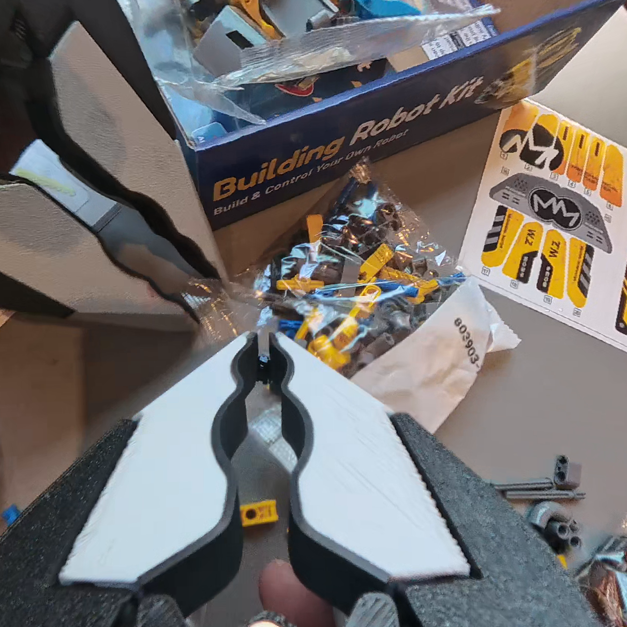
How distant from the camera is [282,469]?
0.179 meters

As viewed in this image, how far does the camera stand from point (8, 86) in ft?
0.384

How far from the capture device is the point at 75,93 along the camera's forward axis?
118mm

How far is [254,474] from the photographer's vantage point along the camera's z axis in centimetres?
17.4

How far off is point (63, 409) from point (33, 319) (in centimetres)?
4.2

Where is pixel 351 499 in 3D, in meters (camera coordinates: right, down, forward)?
(0.006, 0.035, 0.072)

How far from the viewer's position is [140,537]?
2.38 inches

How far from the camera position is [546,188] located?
0.274 meters

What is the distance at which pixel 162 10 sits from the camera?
17.8 cm

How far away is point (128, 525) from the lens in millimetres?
62

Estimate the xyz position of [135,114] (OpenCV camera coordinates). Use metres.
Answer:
(-0.056, -0.058, 0.133)

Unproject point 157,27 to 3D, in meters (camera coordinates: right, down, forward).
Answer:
(-0.065, -0.109, 0.180)

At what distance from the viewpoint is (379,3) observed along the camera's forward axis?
222mm
